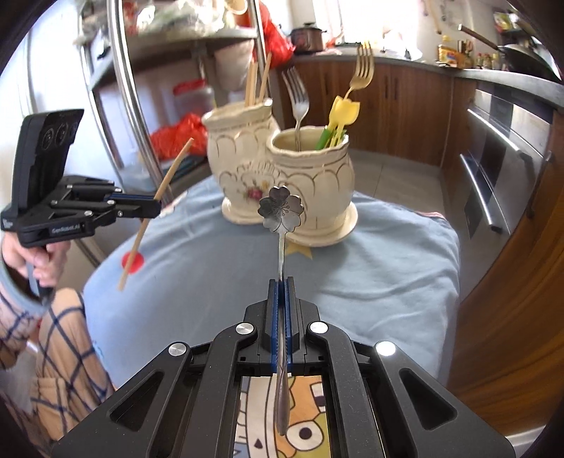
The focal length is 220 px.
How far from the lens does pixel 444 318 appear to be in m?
0.156

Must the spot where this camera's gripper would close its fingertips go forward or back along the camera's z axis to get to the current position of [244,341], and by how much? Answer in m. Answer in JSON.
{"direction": "back", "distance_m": 0.056}

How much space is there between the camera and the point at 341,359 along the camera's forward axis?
61mm

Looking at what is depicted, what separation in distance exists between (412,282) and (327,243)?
0.330 feet

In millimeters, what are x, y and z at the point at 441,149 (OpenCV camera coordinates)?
(1046, -551, 1068)

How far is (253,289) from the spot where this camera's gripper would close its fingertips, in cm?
9.8

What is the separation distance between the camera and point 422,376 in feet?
0.156

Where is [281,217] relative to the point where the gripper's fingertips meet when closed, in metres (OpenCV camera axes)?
(-0.002, -0.046, -0.001)

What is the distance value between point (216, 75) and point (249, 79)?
901 mm

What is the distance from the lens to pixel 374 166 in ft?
4.575

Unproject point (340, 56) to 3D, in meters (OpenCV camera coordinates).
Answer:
(0.369, -1.117, 0.999)

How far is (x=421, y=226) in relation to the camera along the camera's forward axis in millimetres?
236

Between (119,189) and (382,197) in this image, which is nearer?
(119,189)

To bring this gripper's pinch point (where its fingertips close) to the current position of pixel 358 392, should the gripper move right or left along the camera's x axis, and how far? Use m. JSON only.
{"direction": "right", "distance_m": 0.020}

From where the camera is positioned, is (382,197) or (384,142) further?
(384,142)

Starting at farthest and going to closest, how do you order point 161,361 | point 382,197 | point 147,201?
point 382,197, point 147,201, point 161,361

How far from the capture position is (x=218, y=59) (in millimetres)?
714

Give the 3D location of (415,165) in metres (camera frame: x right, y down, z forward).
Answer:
(0.922, -0.474, 1.255)

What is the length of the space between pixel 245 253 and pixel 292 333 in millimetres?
185

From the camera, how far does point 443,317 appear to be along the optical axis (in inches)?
6.15

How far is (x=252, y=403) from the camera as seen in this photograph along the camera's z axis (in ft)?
0.441

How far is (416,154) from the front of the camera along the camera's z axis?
3.954 feet

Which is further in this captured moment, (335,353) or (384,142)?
(384,142)

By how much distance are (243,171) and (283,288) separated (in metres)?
0.145

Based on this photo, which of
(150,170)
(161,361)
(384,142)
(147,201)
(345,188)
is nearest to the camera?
(161,361)

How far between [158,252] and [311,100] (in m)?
1.478

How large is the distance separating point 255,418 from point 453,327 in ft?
0.657
